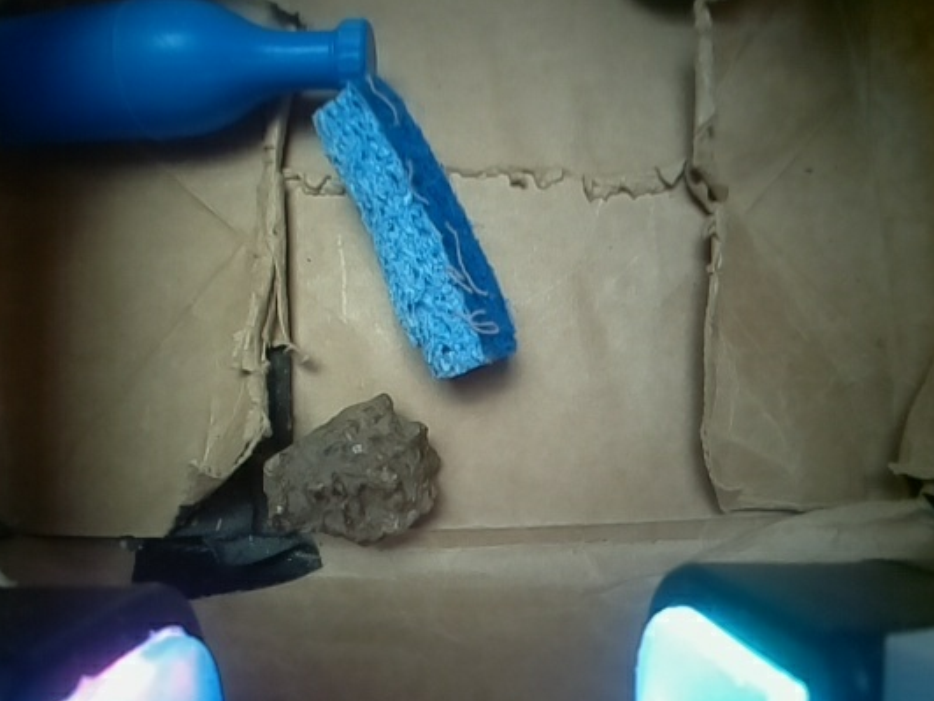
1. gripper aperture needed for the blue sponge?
roughly 2.1 cm
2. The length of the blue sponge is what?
roughly 6.9 cm
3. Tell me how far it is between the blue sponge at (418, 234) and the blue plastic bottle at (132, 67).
roughly 8.0 cm
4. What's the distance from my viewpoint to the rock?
roughly 12.7 cm
